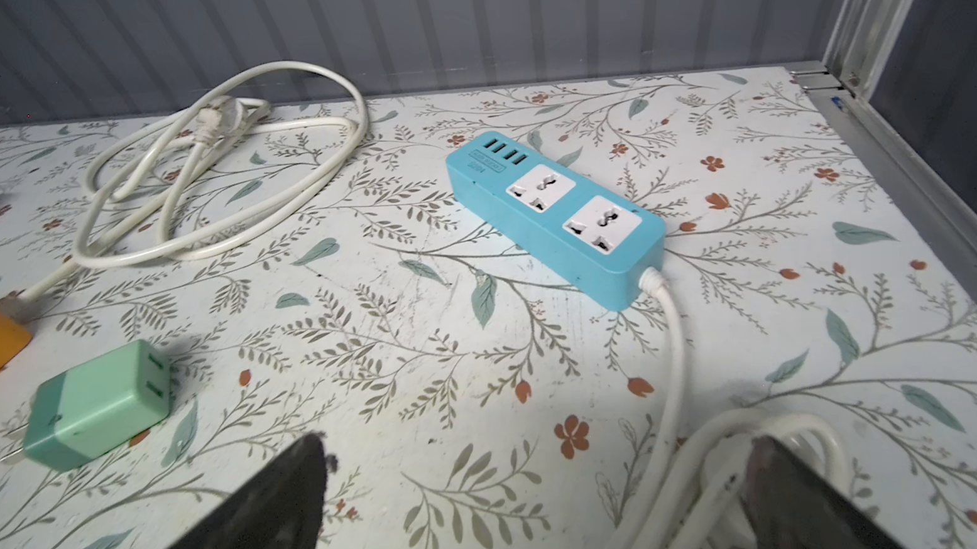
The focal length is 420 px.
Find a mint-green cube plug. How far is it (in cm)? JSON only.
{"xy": [97, 405], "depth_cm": 20.0}
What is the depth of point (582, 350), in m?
0.23
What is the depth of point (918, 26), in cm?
36.3
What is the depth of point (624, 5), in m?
0.43
